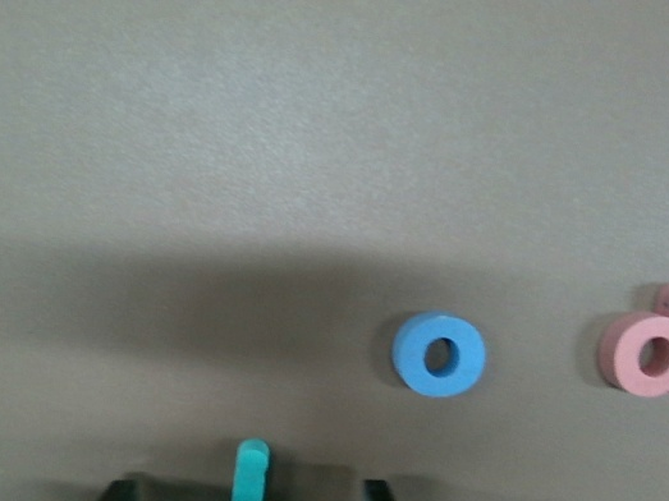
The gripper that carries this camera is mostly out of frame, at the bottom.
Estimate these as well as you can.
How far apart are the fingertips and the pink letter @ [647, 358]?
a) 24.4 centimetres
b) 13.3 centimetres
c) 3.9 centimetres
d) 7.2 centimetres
b)

